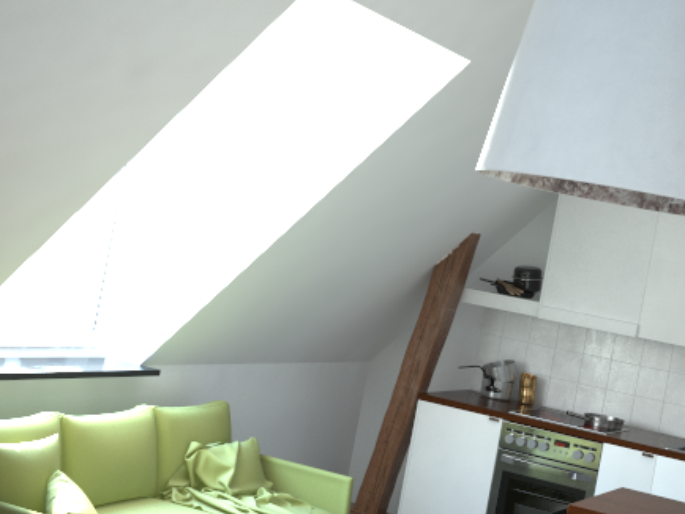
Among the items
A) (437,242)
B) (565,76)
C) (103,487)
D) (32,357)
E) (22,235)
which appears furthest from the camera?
(437,242)

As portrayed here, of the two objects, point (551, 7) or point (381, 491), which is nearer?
point (551, 7)

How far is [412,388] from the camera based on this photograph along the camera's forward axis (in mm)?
8134

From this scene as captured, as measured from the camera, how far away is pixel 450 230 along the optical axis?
7.79 metres

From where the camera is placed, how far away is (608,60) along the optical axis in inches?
109

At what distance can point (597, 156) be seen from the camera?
2.74 meters

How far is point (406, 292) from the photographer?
8.24 m

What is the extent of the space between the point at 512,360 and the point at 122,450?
3.08 m

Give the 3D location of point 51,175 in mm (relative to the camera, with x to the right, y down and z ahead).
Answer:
(-990, -280, 4893)

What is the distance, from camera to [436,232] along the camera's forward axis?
25.2 ft

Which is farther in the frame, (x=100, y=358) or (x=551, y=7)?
(x=100, y=358)

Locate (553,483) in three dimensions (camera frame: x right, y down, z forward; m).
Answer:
(1.15, 1.23, 7.58)

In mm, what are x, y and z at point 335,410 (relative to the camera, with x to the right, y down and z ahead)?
(-37, 941, 8660)

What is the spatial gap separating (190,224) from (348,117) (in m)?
0.95

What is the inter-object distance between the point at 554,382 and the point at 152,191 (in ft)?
9.52

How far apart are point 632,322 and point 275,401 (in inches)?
80.7

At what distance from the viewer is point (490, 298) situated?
26.7 feet

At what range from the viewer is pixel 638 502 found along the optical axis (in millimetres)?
5451

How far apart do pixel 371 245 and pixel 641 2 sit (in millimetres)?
4518

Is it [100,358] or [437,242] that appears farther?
[437,242]

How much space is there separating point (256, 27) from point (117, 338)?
244 cm

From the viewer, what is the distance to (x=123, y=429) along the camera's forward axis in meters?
6.12

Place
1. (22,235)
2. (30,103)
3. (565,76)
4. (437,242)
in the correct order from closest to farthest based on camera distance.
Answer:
(565,76), (30,103), (22,235), (437,242)
